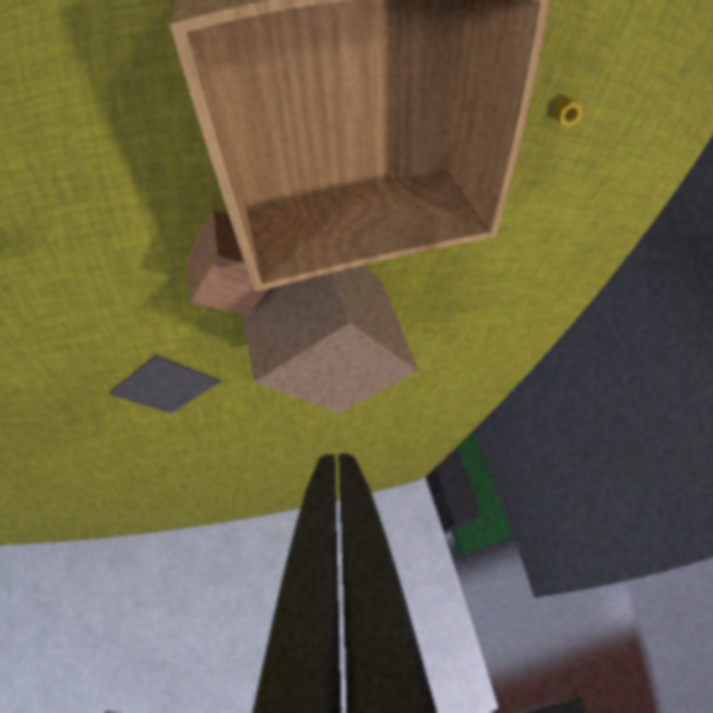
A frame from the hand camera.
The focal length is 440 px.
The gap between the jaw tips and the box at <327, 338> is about 8.2 cm.
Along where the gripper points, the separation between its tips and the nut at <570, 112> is 16.5 cm.
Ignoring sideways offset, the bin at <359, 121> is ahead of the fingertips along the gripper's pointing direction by 13.6 cm.
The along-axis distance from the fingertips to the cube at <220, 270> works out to 10.2 cm.
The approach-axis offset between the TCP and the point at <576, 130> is 17.5 cm.
